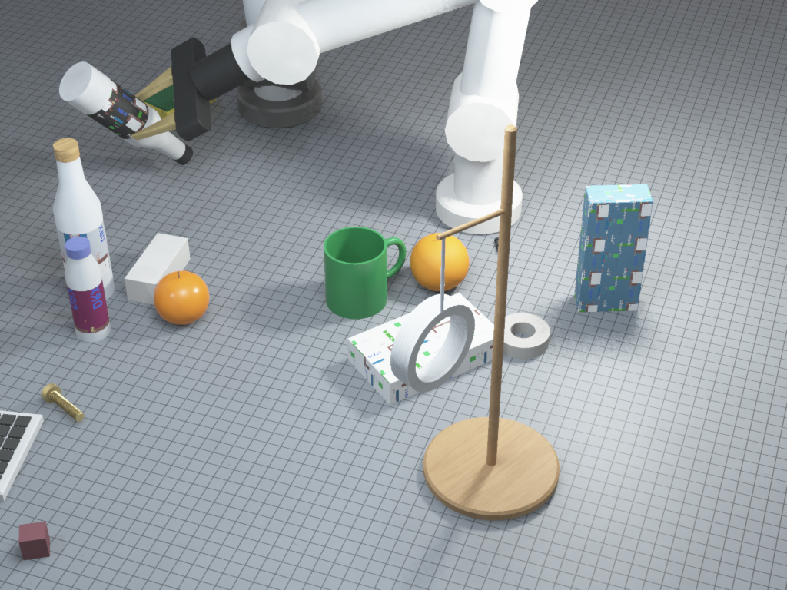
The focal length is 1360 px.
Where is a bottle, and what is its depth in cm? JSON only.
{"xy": [79, 210], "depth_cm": 171.8}
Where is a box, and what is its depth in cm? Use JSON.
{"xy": [612, 247], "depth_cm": 172.4}
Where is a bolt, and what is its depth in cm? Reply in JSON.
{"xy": [55, 396], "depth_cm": 164.4}
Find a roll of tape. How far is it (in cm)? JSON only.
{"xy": [526, 344], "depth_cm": 171.1}
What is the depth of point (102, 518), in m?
1.513
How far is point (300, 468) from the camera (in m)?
1.572
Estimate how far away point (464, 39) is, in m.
2.371
